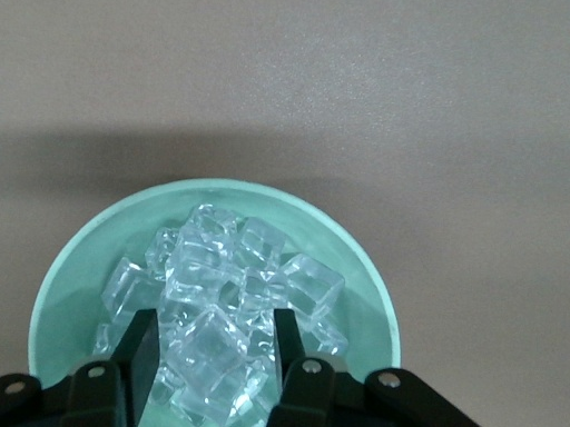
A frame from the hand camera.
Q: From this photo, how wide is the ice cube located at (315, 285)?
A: around 23 mm
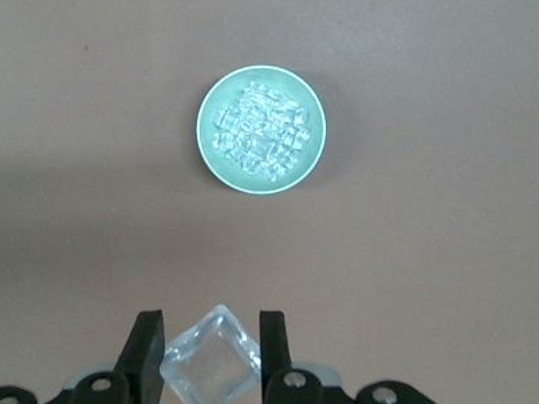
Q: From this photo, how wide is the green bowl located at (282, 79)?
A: around 136 mm
